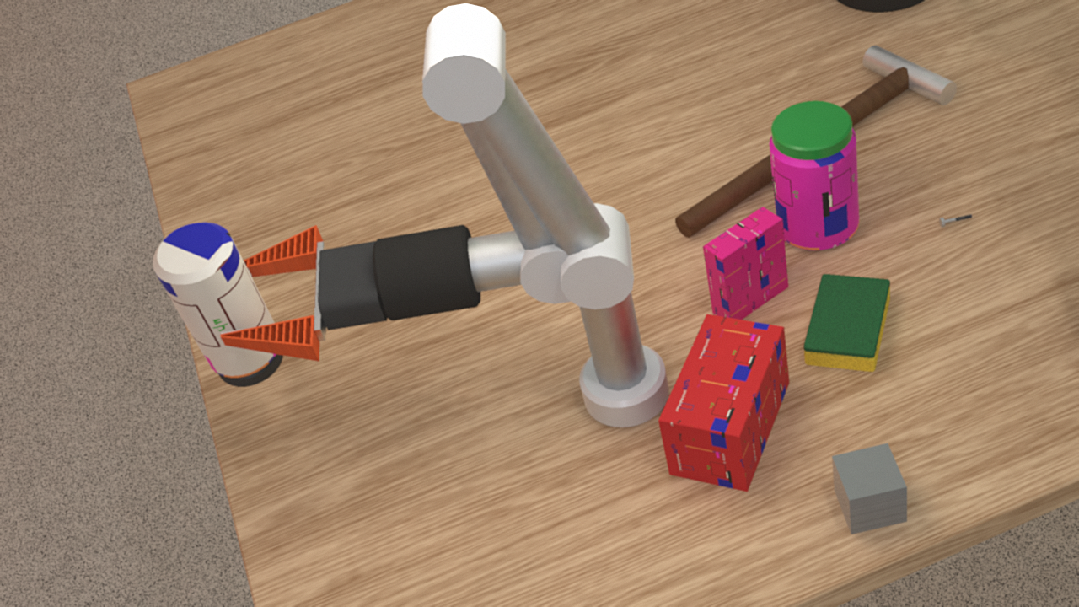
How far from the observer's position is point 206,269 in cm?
107.5

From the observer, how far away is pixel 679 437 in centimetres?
112.0

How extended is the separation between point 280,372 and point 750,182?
51.6 cm

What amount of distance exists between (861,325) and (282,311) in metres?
0.595

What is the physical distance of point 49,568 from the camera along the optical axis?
231.0cm

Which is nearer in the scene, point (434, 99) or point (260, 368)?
point (434, 99)

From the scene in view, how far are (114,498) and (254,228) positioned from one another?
1.064m

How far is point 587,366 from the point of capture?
48.31 inches

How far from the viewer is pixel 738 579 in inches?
42.47

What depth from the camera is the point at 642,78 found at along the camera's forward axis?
1.585 metres

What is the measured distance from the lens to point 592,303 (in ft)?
3.639

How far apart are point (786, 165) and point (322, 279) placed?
446 millimetres

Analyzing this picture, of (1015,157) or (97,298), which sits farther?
(97,298)

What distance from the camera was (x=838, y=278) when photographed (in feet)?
4.128

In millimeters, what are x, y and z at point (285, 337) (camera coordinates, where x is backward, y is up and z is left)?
(-1107, -28, 209)

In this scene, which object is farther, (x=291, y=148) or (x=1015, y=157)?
(x=291, y=148)

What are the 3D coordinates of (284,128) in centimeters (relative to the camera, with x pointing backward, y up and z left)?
(-165.6, 21.5, 31.3)

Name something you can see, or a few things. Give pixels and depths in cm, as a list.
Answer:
- jar [815,174]: 125.1 cm
